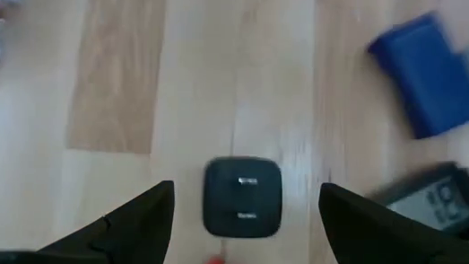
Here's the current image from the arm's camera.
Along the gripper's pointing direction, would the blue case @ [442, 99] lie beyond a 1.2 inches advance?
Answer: yep
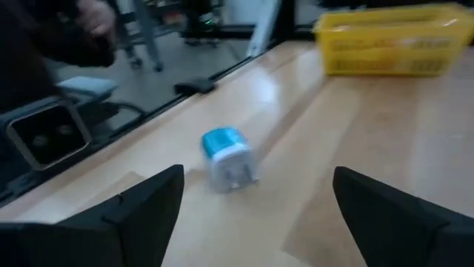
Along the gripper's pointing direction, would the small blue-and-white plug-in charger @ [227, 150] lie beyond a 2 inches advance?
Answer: nope
